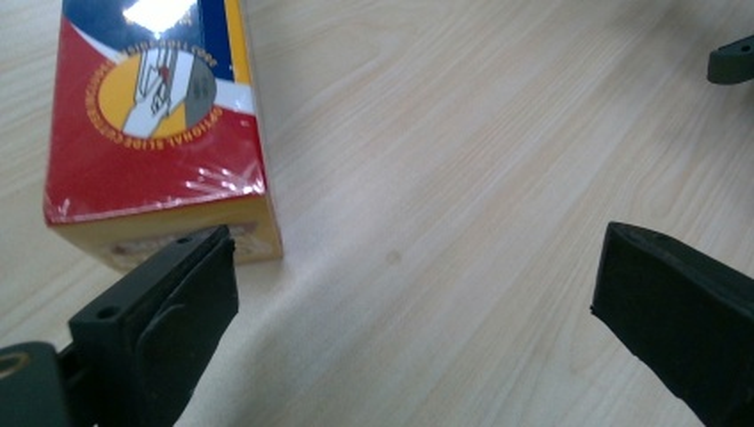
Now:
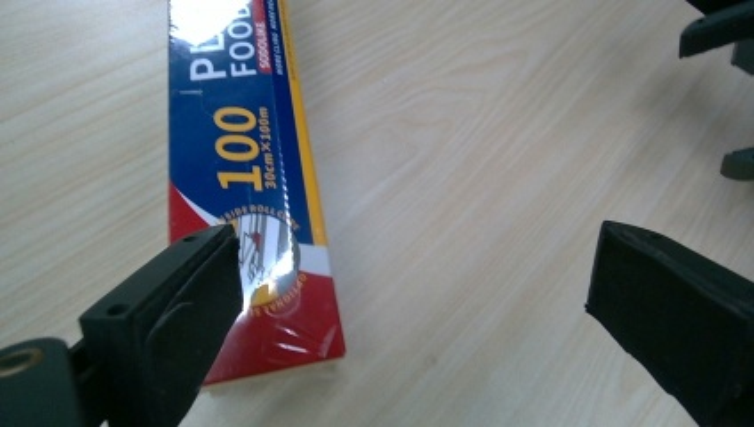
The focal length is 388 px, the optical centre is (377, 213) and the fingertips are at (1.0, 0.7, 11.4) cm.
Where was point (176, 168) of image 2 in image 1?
[71, 1]
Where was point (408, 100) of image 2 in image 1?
[368, 4]
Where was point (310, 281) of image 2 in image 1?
[226, 117]
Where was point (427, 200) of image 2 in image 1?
[390, 98]
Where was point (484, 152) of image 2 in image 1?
[453, 54]
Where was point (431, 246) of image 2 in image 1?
[394, 142]
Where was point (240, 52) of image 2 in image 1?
out of view
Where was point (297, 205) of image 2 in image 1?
[216, 40]
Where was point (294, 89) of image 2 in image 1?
out of view
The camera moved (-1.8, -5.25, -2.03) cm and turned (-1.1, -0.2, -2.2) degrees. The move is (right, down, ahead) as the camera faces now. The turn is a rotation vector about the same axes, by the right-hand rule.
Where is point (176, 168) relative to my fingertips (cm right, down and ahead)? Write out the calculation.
In image 1: (71, 1)
Lens distortion: small
Corrected for the turn = (71, 1) rotated by (1.1, 0.2, 2.2) degrees = (78, -20)
Shift in y = -20 - 168 = -188 px
Pixels from centre = -20 - 213 = -233 px
Depth = (focal length · move down - pixels from centre · move ahead) / shift = (388 · (-5.25) - (-233) · (-2.03)) / (-188) = (-2037 - 472.99) / (-188) = -2509.99 / (-188) = 13.4 cm
Right of the camera = (x - centre x) · depth / focal length = (176 - 377) · 13.4 / 388 = -6.9 cm
Down from the camera = (y - centre y) · depth / focal length = (168 - 213) · 13.4 / 388 = -1.6 cm
From the fingertips = (right, down, depth) - fingertips = (-6.9, -1.6, 13.4) - (1.0, 0.7, 11.4) = (-7.9, -2.3, 2.0) cm
Would the fingertips close on that exact spot? no
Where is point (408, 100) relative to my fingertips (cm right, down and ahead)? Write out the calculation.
In image 1: (368, 4)
Lens distortion: small
Corrected for the turn = (368, 4) rotated by (1.1, 0.2, 2.2) degrees = (378, -6)
Shift in y = -6 - 100 = -106 px
Pixels from centre = -6 - 213 = -219 px
Depth = (focal length · move down - pixels from centre · move ahead) / shift = (388 · (-5.25) - (-219) · (-2.03)) / (-106) = (-2037 - 444.57) / (-106) = -2481.57 / (-106) = 23.4 cm
Right of the camera = (x - centre x) · depth / focal length = (408 - 377) · 23.4 / 388 = 1.9 cm
Down from the camera = (y - centre y) · depth / focal length = (100 - 213) · 23.4 / 388 = -6.8 cm
From the fingertips = (right, down, depth) - fingertips = (1.9, -6.8, 23.4) - (1.0, 0.7, 11.4) = (0.9, -7.5, 12.0) cm
Would the fingertips close on that exact spot? no
